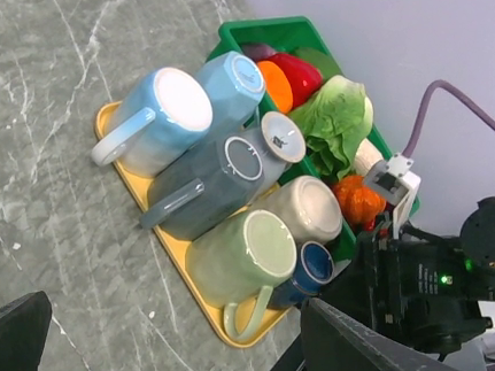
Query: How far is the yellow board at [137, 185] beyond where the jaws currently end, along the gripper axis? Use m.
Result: about 0.28 metres
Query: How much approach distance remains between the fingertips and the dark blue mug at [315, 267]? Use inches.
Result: about 8 inches
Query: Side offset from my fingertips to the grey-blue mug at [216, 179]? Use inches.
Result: right 1 inch
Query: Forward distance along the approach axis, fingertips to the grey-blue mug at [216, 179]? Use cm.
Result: about 24 centimetres
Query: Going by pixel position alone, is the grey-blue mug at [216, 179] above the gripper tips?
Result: yes
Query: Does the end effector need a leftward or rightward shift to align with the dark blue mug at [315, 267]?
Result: right
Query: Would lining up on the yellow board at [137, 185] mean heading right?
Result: no
